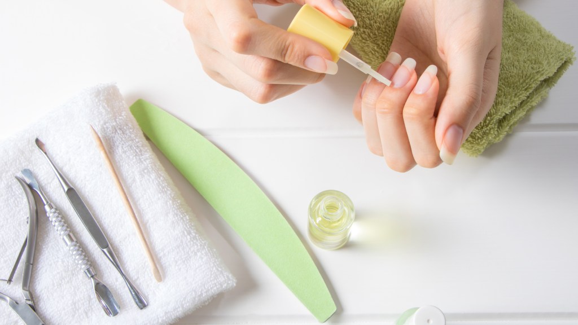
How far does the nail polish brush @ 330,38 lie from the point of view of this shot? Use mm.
About 342 mm.
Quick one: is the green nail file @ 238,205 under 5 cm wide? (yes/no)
Yes
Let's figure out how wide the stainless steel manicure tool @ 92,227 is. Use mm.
Something like 7 mm.
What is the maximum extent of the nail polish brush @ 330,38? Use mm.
I'd guess 62 mm.
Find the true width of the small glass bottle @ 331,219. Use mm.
I'd put it at 27 mm.
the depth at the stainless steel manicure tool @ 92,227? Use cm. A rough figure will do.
Estimated at 40 cm.
